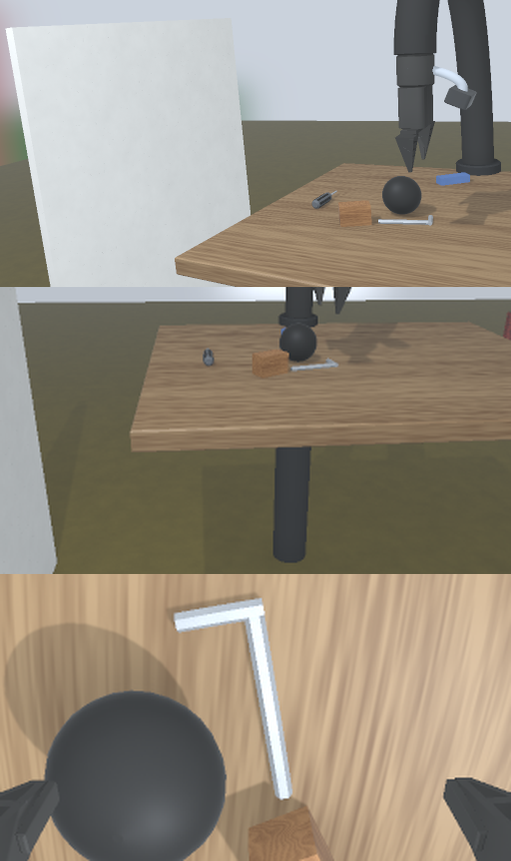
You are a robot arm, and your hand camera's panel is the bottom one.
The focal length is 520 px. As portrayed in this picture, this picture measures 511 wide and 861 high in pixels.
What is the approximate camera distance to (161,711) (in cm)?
17.0

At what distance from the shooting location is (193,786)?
0.16 meters

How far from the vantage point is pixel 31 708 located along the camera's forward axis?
0.685 feet

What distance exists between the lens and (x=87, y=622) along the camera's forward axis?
0.638 feet

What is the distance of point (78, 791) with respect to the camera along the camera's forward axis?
155 mm

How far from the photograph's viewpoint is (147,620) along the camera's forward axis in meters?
0.20
